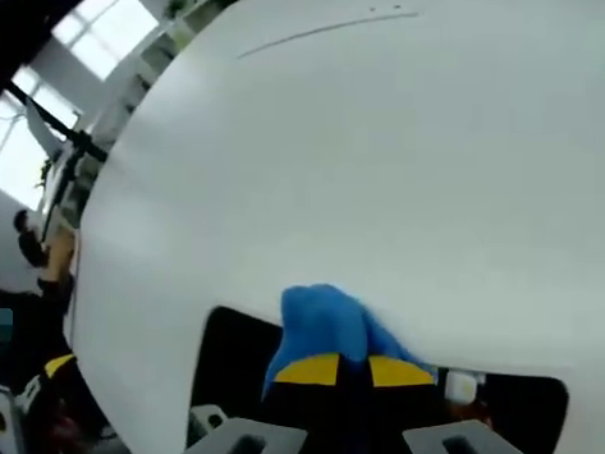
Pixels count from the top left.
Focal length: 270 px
Guess how far the blue cloth near 324,320 is from the lens.
A. 11.5 centimetres
B. 23.5 centimetres
A. 11.5 centimetres
depth check: point 154,129 vs point 510,297, which is farther
A. point 510,297
B. point 154,129
B. point 154,129
What's the 3D distance point 123,299 to the blue cloth near 324,320?
A. 28.5 centimetres
B. 13.9 centimetres
A. 28.5 centimetres
What's the distance to point 452,30 from the camera position?
A. 41.9 centimetres
B. 9.7 centimetres
C. 20.2 centimetres
C. 20.2 centimetres
How far does the camera sit from point 219,230?
A. 22.3 centimetres
B. 32.0 centimetres
C. 46.0 centimetres
A. 22.3 centimetres
Which is at a greater distance from the camera, point 513,325 or point 279,287?
A. point 279,287
B. point 513,325
A. point 279,287
I'd like to know the distance between point 452,30 and point 279,287.
A. 31.1 centimetres
B. 53.1 centimetres
C. 155.4 centimetres
D. 90.8 centimetres
A. 31.1 centimetres
